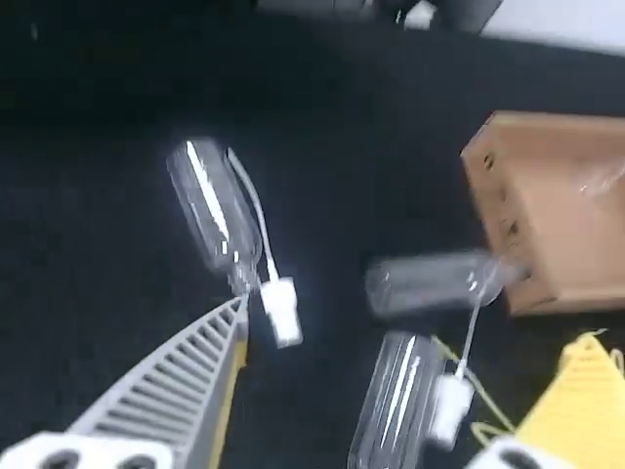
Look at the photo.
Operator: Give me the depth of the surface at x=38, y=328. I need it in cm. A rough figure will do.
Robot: 28 cm
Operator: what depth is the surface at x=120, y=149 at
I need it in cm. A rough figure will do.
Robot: 36 cm
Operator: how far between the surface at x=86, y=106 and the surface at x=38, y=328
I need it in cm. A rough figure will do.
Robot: 20 cm
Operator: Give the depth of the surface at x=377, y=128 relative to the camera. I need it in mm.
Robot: 415 mm
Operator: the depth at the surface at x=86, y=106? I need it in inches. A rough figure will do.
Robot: 15 in
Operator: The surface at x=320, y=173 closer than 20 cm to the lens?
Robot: No
